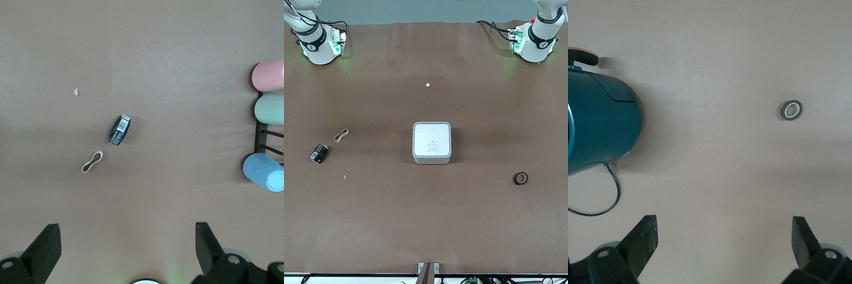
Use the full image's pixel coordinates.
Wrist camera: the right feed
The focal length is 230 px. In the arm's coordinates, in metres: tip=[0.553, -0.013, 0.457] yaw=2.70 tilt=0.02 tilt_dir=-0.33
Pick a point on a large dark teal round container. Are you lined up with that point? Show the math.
Large dark teal round container: at (588, 118)
Going straight down, the gripper lands at: (738, 151)
Error right in the picture ≈ -0.267 m
Error up in the picture ≈ 0.090 m
Picture right, in the arm's axes = (cos(yaw), sin(yaw)) = (cos(2.70), sin(2.70)) = (-0.904, 0.427)
Picture up, in the arm's axes = (-sin(yaw), cos(yaw)) = (-0.427, -0.904)
Move = error right · picture right + error up · picture up = -0.267 · (-0.904, 0.427) + 0.090 · (-0.427, -0.904) = (0.203, -0.195) m
New position = tip + move = (0.553, -0.013) + (0.203, -0.195) = (0.756, -0.208) m
Distance to move = √(0.203² + (-0.195)²) = 0.281 m
Lined up (within 0.02 m)? 0.281 ≥ 0.02, so no
